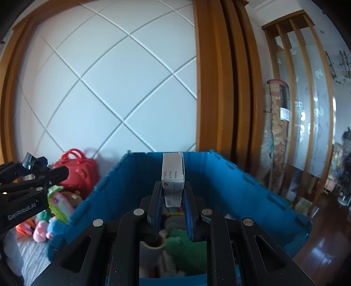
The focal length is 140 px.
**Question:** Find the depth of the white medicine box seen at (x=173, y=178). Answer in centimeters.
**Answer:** Seen from the camera, the white medicine box seen at (x=173, y=178) lies at a depth of 10.4 cm.

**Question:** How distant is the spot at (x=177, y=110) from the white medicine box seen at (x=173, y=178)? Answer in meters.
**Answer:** From the white medicine box seen at (x=173, y=178) to the spot at (x=177, y=110) it is 0.726 m.

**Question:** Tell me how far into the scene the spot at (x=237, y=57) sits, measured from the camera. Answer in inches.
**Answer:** The spot at (x=237, y=57) lies at roughly 24.9 in from the camera.

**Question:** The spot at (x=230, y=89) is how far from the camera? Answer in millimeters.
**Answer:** The spot at (x=230, y=89) is at a depth of 665 mm.

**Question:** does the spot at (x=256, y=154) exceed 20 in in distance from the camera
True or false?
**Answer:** True.

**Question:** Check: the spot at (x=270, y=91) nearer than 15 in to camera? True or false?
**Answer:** False.

